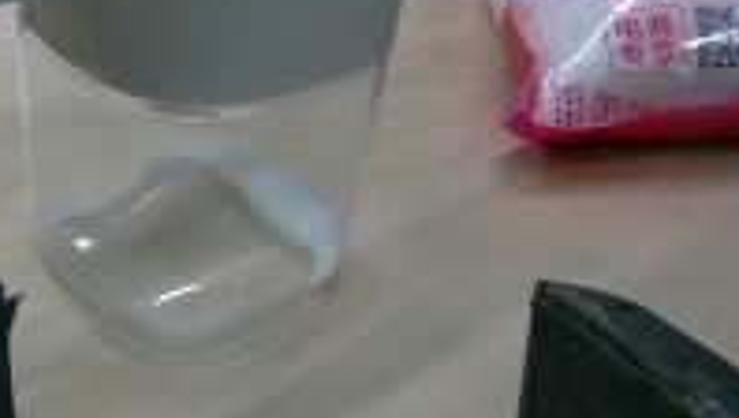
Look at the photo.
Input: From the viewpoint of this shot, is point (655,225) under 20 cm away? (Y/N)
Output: N
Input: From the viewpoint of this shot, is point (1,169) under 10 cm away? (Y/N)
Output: N
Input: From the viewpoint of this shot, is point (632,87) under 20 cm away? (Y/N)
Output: N
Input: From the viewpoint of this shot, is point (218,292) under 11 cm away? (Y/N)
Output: N
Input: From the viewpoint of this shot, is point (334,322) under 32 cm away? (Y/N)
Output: Y
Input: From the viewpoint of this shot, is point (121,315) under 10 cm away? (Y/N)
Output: N
